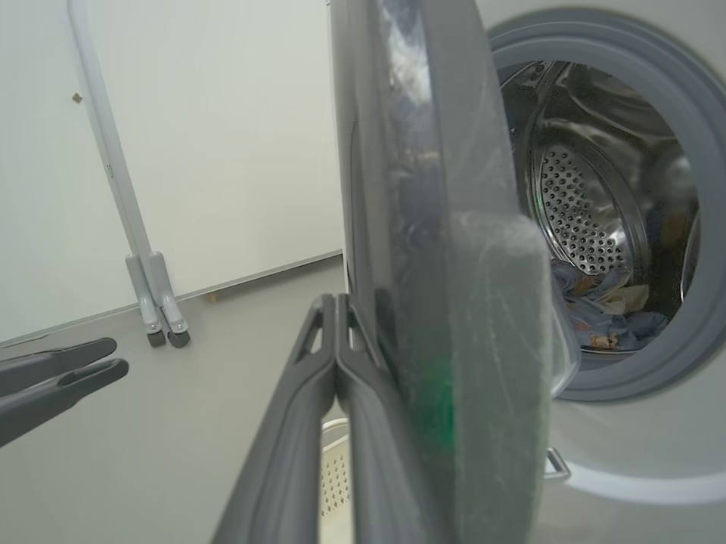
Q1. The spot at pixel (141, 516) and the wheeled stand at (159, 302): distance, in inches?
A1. Approx. 27.5 inches.

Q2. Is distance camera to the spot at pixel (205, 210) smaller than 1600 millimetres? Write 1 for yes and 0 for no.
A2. 1

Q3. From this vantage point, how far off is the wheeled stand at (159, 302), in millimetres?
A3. Approx. 1122 millimetres.

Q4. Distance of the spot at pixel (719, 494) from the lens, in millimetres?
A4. Approx. 255 millimetres.

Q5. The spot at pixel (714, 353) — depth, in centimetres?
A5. Approx. 25.7 centimetres.

